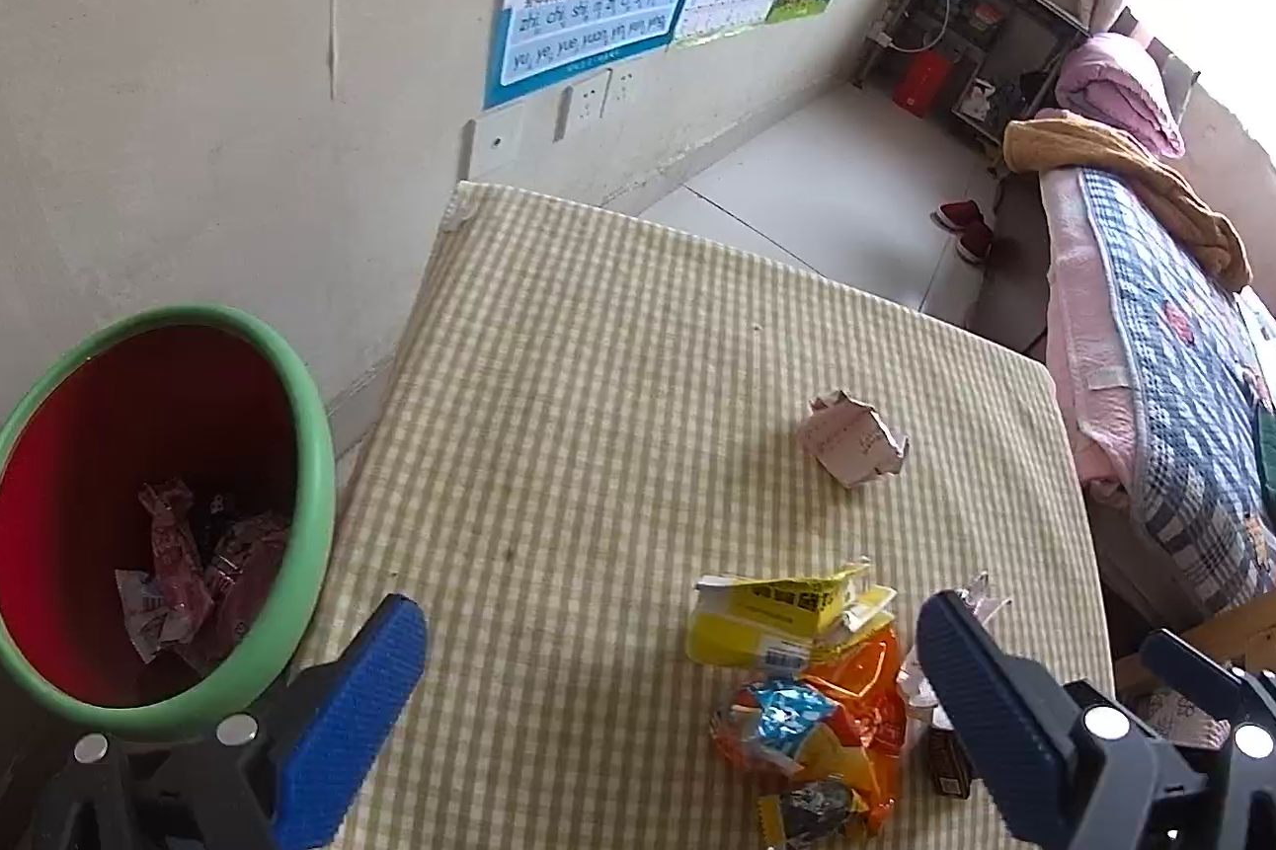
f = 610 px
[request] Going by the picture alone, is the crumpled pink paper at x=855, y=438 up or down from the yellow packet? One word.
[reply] up
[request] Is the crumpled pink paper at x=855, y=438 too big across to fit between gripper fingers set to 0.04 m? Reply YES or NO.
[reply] YES
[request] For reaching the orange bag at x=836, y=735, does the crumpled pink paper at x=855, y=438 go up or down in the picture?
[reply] down
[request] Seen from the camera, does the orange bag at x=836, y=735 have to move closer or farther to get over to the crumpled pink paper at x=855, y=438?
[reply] farther
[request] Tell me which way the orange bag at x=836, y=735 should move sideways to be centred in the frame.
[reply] left
